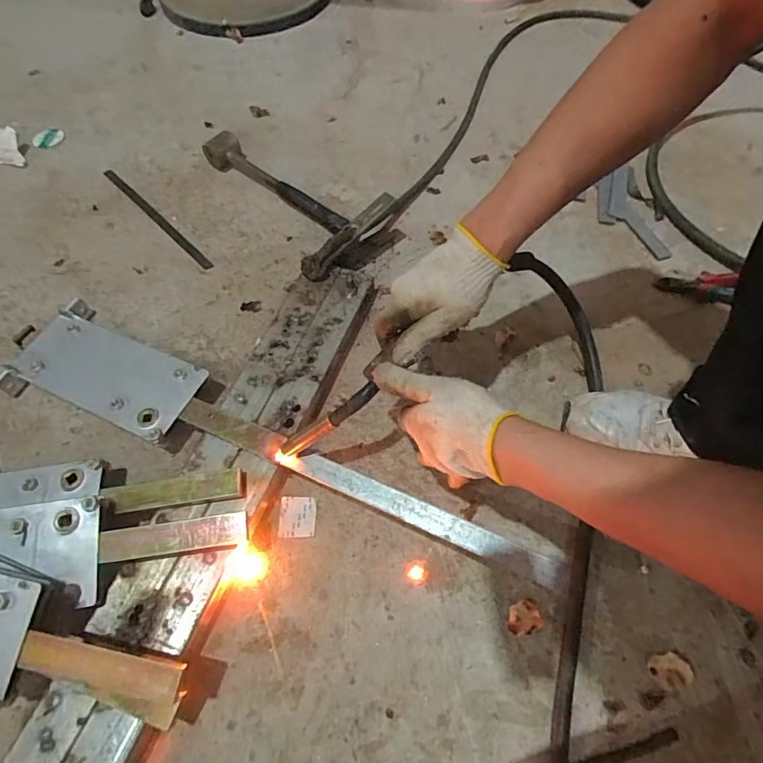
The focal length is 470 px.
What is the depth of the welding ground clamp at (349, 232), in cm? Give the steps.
Endpoints: (304, 276), (391, 195)
Real span ≈ 17.3 cm
Span in pixels = √((391 - 304)² + (276 - 195)²) = 119 px
Distance = focal length · real span / span in pixels = 470 · 17.3 / 119 = 68.3 cm
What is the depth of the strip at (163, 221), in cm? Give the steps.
Endpoints: (106, 170), (210, 268)
Real span ≈ 22.9 cm
Span in pixels = √((210 - 106)² + (268 - 170)²) = 143 px
Distance = focal length · real span / span in pixels = 470 · 22.9 / 143 = 75.3 cm
